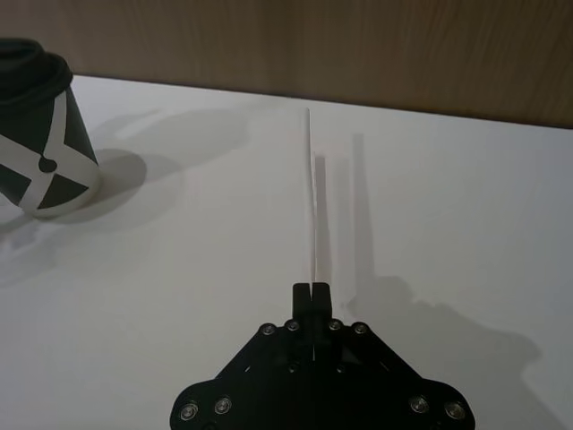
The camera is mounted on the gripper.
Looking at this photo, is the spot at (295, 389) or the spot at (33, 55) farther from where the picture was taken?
spot at (33, 55)
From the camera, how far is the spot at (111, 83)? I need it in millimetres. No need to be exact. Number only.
373
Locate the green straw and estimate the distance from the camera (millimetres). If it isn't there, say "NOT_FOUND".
NOT_FOUND
